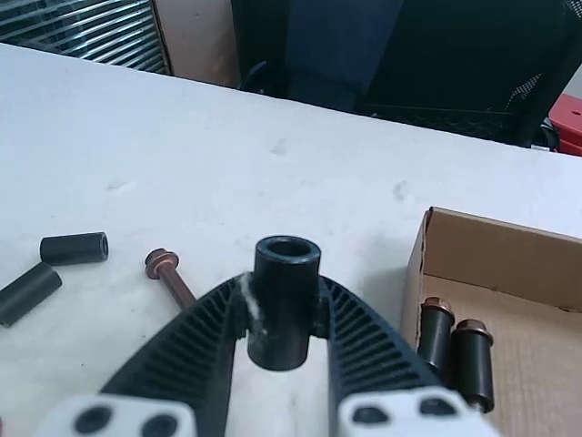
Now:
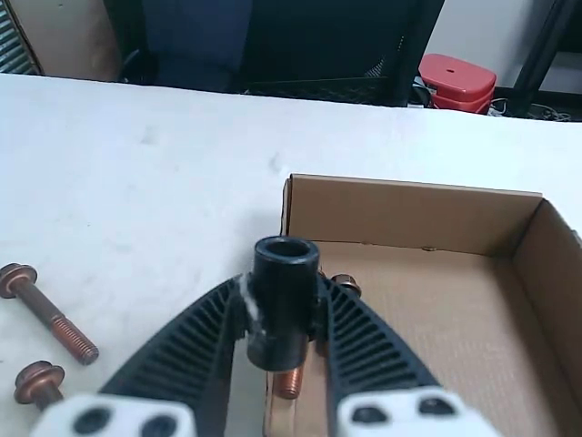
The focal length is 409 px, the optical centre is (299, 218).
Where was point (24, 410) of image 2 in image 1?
hidden
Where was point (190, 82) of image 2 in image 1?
[316, 99]
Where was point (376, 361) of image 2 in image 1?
on the gripper
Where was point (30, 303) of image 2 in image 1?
[173, 288]
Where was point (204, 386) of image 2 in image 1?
on the gripper
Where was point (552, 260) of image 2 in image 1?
out of view
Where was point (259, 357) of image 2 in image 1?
on the gripper
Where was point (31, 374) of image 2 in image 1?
hidden
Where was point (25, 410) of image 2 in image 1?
hidden
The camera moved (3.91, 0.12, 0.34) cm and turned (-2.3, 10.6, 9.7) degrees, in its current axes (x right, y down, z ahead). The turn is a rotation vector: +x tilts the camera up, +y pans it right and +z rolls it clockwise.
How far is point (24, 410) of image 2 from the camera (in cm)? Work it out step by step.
Same point in image 1: hidden, so can't triangulate
Depth by eye ≈ 20.6 cm
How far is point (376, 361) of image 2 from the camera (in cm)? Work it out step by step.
Same point in image 1: it moves with the camera, so can't triangulate
Depth by eye ≈ 9.2 cm
